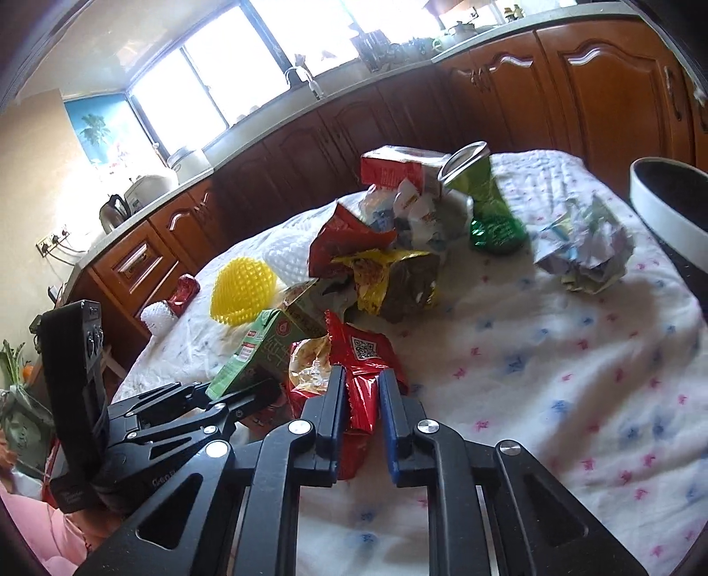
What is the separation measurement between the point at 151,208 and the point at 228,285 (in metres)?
0.915

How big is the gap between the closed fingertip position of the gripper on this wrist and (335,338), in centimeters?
2.8

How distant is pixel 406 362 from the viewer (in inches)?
6.70

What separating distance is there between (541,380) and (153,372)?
51.6 centimetres

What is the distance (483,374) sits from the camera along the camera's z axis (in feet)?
0.452

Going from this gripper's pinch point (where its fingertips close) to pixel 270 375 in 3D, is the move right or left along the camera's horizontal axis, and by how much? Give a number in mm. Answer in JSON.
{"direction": "left", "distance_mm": 62}

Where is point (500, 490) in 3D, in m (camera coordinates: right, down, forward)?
(0.038, 0.051, 0.054)

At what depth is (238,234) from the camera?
143.9 centimetres

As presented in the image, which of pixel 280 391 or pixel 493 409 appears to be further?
pixel 280 391

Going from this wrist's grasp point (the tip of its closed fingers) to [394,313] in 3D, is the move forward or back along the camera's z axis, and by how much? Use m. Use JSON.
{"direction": "forward", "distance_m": 0.054}

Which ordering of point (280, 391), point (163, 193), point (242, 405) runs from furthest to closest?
point (163, 193) → point (280, 391) → point (242, 405)

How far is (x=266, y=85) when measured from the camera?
1.550 metres

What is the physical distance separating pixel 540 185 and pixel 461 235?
132 millimetres

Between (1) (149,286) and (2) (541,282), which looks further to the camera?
(1) (149,286)

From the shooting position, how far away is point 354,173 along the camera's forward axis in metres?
1.448

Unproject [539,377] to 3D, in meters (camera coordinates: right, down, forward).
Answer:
(0.095, 0.039, 0.118)

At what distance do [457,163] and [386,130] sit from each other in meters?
1.409

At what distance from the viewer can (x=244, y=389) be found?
0.521ft

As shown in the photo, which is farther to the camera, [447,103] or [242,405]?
[447,103]

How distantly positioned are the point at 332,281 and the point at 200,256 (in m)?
1.117

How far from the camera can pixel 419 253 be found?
17.7cm

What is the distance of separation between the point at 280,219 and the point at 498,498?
67.88 inches

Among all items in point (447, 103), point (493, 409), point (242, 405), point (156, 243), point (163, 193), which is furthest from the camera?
point (447, 103)

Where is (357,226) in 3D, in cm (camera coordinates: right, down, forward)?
(-0.1, -5.5, 18.9)

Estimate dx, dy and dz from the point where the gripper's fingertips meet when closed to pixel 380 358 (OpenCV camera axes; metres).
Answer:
(0.011, -0.007, 0.019)

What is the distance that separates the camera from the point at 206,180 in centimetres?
125.0

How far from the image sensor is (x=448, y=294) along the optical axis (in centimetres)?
19.5
